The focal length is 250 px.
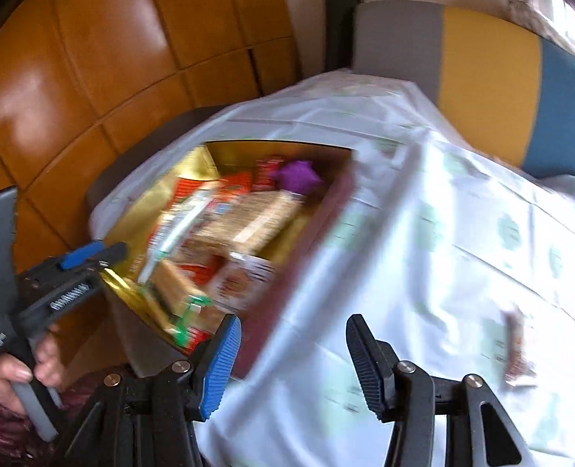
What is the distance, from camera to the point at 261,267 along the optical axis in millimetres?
215

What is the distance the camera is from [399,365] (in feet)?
0.236

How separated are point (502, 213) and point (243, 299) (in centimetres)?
34.1

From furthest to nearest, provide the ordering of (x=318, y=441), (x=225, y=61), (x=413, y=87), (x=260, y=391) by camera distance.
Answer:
(x=225, y=61), (x=413, y=87), (x=260, y=391), (x=318, y=441)

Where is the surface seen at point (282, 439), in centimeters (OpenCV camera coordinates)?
(-0.5, 15.5, 13.8)

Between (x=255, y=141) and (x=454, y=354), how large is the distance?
36.0 centimetres

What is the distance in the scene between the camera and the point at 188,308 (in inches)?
7.63

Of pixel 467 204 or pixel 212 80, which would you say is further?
pixel 212 80

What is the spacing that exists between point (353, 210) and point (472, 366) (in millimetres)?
212

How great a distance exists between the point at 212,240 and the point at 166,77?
3.025 ft

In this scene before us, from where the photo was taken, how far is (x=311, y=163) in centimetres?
32.3

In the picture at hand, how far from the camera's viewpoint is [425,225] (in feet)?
0.753

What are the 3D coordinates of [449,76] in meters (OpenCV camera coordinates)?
(0.554, -0.567, 0.587)

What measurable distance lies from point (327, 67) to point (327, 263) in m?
1.120

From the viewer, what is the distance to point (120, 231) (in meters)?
0.305

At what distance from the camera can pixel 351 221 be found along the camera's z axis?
10.62 inches

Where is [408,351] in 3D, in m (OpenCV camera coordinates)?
(0.099, 0.095, 0.166)

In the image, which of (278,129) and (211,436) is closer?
(211,436)

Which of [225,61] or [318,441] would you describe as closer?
[318,441]

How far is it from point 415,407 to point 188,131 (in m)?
0.754

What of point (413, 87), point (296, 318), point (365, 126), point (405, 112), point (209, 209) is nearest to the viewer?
point (296, 318)

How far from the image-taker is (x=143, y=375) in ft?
0.656

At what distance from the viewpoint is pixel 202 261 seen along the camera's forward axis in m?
0.253
